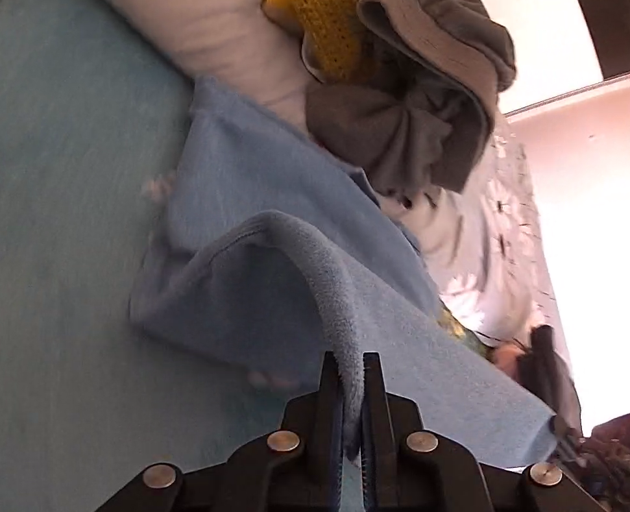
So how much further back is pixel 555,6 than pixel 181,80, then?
0.876m.
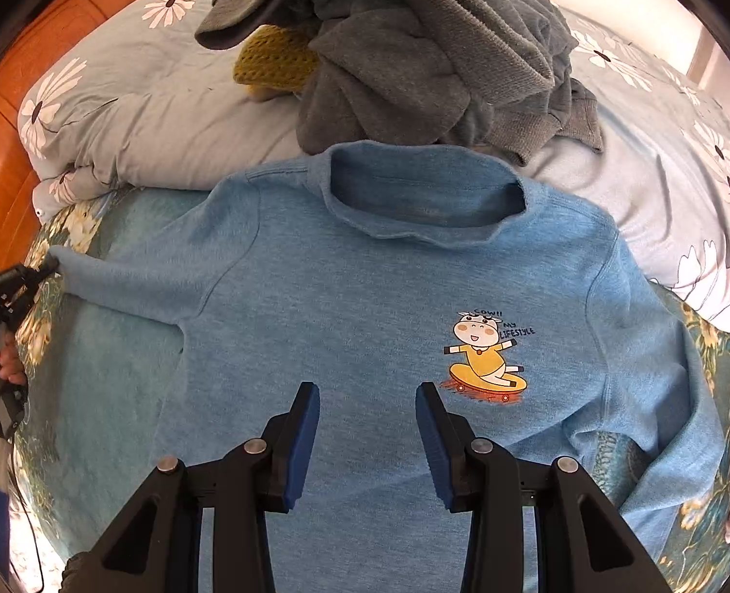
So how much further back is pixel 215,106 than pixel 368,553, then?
0.157m.
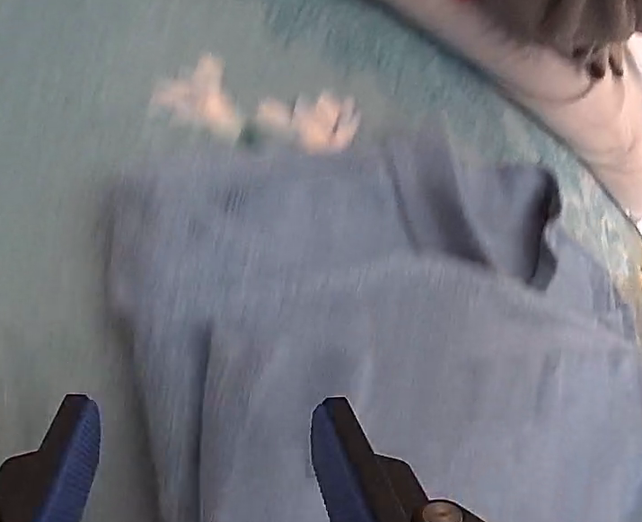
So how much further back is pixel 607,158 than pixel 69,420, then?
0.308m.
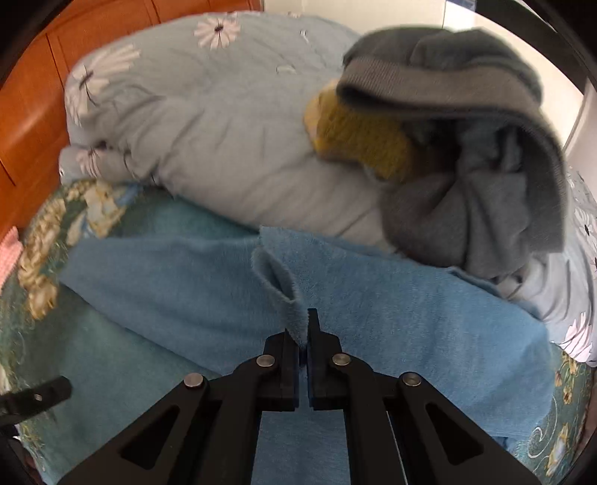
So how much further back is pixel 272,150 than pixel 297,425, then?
0.126m.
